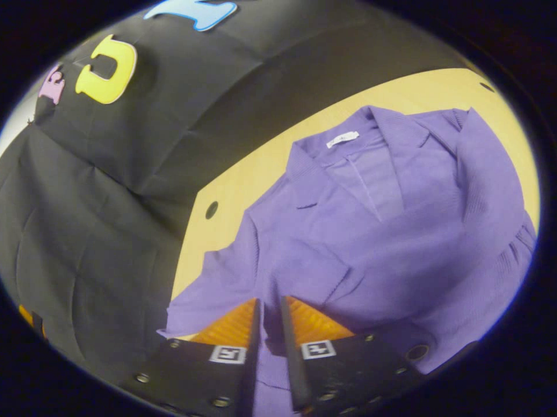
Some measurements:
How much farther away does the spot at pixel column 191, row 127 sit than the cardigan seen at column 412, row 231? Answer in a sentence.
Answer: The range offset of the spot at pixel column 191, row 127 beyond the cardigan seen at column 412, row 231 is 12.1 inches.
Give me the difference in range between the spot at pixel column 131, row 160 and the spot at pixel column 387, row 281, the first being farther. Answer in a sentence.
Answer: In this image, the spot at pixel column 131, row 160 is behind the spot at pixel column 387, row 281 by roughly 16.4 inches.
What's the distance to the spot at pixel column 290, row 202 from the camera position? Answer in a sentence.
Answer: Measured from the camera, the spot at pixel column 290, row 202 is 10.5 inches away.
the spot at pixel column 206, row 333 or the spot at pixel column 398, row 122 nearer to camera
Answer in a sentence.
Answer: Between the spot at pixel column 398, row 122 and the spot at pixel column 206, row 333, the nearer to the camera turns out to be the spot at pixel column 206, row 333.
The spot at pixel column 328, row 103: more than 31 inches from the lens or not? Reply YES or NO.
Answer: NO
